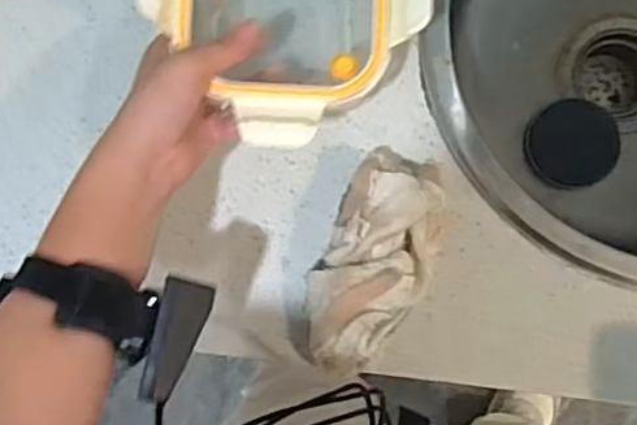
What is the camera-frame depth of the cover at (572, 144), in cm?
71.6
